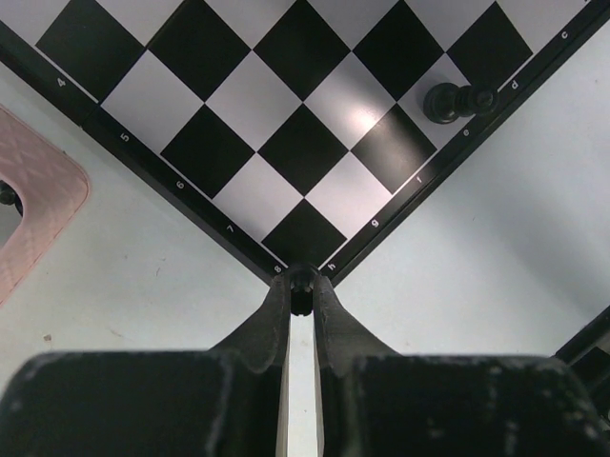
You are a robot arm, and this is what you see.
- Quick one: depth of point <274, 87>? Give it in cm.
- Point <274, 87> sits about 16.9 cm away.
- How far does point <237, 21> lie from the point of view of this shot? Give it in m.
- 0.160 m from the camera.
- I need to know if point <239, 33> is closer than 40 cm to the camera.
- yes
